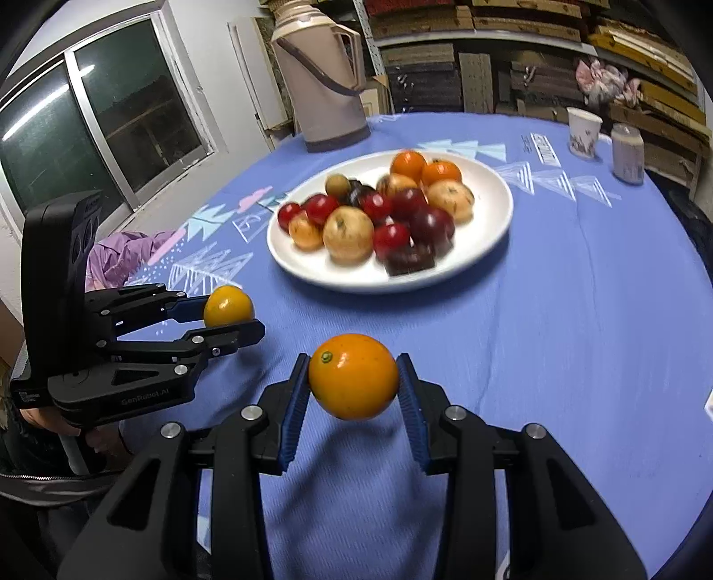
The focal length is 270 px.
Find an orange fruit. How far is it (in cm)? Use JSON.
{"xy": [353, 377], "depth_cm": 9.9}
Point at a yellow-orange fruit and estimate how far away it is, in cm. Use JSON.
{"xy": [228, 306], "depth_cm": 16.6}
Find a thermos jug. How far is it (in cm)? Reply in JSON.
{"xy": [323, 76], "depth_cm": 40.9}
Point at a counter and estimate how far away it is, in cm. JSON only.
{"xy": [579, 290], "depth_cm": 17.0}
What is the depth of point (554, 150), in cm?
34.7
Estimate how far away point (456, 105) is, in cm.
110.7
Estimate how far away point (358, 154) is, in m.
0.484
